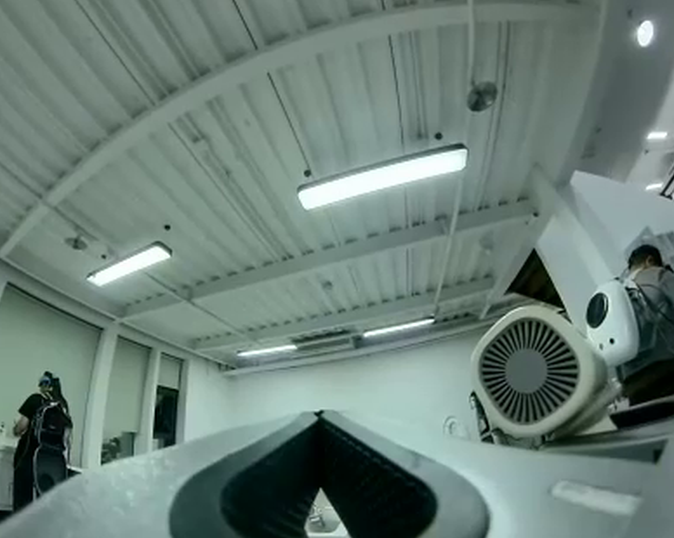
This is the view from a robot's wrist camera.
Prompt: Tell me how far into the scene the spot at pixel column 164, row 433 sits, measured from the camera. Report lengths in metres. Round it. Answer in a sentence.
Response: Looking through the camera, the spot at pixel column 164, row 433 is about 3.64 m away.

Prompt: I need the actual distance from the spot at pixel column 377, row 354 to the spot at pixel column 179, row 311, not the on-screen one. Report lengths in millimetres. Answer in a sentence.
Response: The spot at pixel column 377, row 354 and the spot at pixel column 179, row 311 are 3758 mm apart.

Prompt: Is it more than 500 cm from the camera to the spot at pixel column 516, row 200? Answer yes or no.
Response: No

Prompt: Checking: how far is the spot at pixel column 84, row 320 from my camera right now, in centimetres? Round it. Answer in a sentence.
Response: The camera is separated from the spot at pixel column 84, row 320 by 275 cm.

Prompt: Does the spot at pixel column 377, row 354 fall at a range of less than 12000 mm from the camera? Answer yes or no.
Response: Yes

